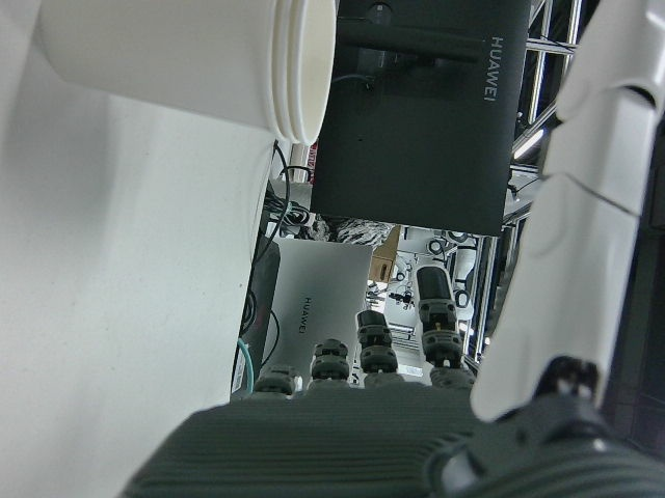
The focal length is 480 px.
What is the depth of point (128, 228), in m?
0.303
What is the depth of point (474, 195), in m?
0.763
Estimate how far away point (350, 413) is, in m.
0.094
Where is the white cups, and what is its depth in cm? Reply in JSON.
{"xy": [198, 58], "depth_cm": 19.2}
